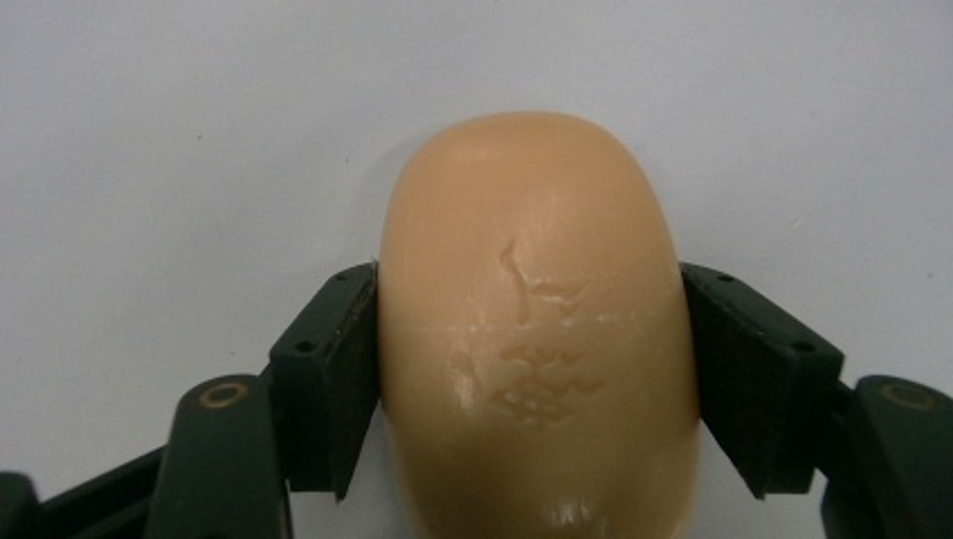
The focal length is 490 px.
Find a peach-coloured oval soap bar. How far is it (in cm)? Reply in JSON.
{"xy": [538, 364], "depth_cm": 7.3}
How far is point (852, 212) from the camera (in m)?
0.113
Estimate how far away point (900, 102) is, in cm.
11.9
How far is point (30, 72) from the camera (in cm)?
12.0
